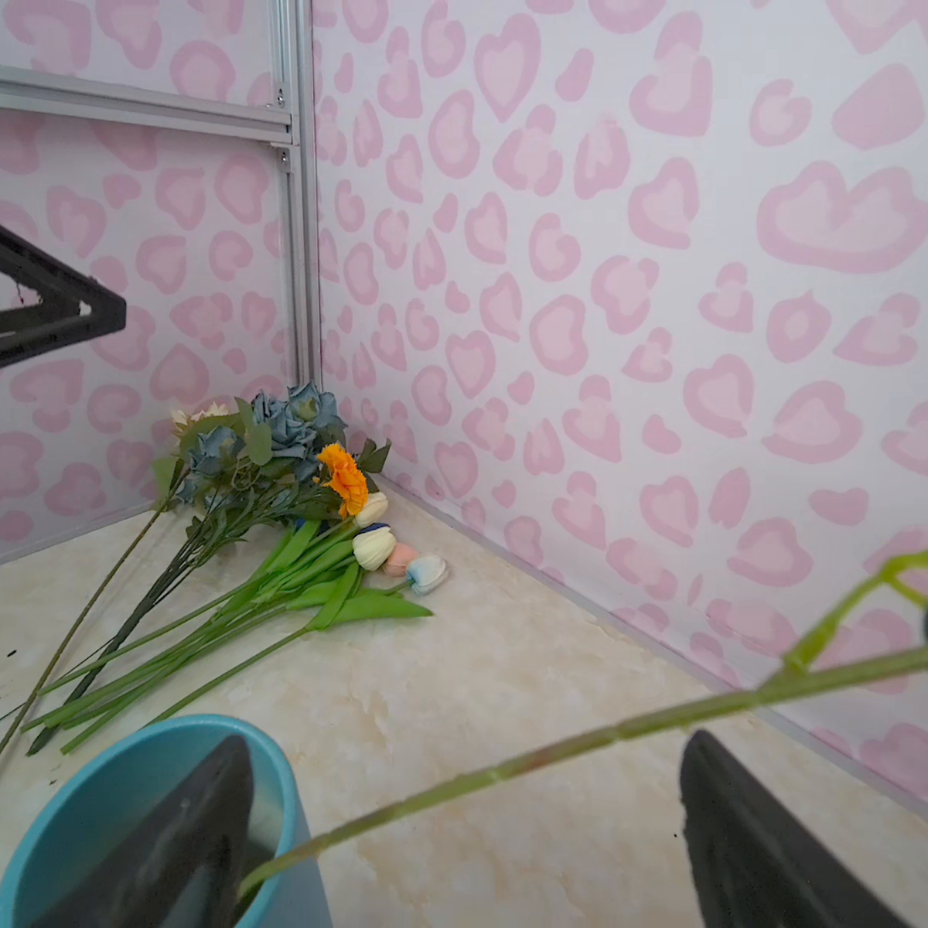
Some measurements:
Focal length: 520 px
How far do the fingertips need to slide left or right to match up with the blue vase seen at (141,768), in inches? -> left 3.9 in
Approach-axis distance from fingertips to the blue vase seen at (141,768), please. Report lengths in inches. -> 1.8 in
